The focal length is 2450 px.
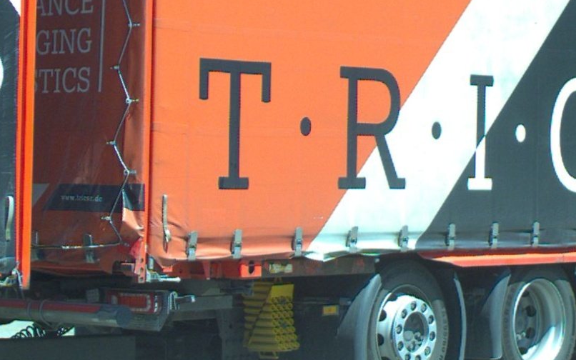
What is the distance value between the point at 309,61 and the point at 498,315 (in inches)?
97.3

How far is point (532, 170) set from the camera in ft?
51.5

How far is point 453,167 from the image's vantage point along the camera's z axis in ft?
49.7

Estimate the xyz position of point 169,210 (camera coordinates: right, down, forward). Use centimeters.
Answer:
(-65, 17, 1331)

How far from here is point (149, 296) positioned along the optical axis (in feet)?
45.6

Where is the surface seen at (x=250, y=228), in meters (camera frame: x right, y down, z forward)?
(-0.21, 0.27, 13.82)

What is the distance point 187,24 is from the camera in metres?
13.4

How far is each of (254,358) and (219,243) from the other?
1.22 metres

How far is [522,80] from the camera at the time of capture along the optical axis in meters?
15.8

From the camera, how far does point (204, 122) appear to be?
531 inches

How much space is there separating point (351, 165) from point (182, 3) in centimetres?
166

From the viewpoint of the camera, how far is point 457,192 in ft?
49.9

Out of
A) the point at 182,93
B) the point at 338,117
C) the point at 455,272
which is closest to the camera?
the point at 182,93

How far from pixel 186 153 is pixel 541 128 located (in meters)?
3.23

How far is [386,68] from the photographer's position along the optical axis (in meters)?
14.7

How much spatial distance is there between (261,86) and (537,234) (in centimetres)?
279

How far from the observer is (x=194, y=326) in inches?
593

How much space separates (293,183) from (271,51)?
0.77 metres

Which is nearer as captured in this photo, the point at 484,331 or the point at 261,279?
the point at 261,279

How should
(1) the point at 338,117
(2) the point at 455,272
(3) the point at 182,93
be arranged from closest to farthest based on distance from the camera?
(3) the point at 182,93, (1) the point at 338,117, (2) the point at 455,272

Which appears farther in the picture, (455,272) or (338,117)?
(455,272)

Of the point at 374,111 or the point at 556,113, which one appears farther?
the point at 556,113

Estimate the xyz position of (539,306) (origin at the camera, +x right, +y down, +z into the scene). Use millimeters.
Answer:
(1656, 829, 16145)
